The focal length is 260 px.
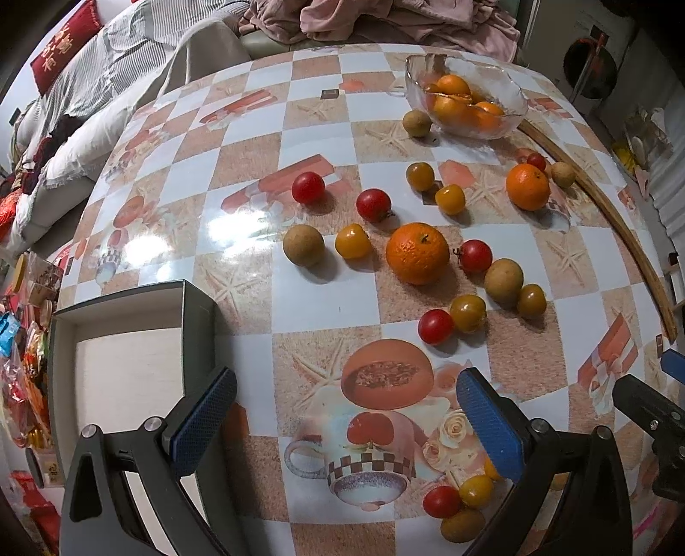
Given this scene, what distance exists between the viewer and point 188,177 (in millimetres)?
208

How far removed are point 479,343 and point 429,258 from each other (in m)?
0.062

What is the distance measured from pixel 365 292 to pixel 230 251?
101 mm

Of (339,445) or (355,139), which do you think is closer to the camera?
(339,445)

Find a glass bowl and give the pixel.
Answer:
(510, 109)

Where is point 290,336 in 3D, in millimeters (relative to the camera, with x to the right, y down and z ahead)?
(-33, 27, 155)

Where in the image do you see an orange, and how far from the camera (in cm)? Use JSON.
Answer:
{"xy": [418, 253], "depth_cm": 13.6}

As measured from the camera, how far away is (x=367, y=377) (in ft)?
0.475

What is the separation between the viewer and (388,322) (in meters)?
0.154

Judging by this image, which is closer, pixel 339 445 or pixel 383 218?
pixel 339 445

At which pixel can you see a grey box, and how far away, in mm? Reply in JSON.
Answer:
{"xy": [199, 325], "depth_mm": 143}

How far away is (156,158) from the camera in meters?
0.231

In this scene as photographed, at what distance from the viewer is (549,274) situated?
0.507 feet

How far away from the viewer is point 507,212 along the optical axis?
6.78 inches

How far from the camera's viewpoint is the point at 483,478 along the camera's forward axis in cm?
10.8

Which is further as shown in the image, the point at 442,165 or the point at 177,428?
the point at 442,165

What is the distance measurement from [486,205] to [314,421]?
0.634 ft

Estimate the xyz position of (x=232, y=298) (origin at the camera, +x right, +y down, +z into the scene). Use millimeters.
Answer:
(-75, 4, 165)

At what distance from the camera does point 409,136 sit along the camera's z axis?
0.202 metres

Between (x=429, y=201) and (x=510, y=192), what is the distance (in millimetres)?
70
